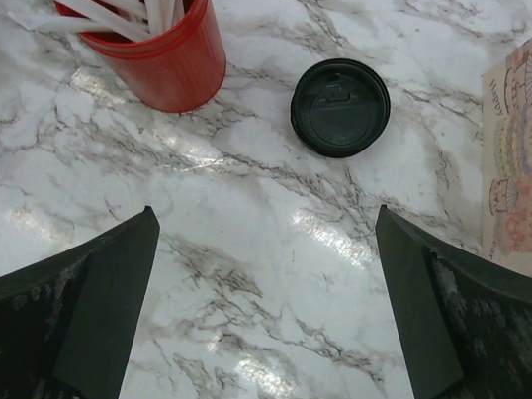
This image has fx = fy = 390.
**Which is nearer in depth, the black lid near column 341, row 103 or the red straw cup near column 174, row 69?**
The red straw cup.

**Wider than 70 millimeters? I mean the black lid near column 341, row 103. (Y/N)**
Y.

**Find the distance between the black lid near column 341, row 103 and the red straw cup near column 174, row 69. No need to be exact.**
Approximately 162 millimeters.

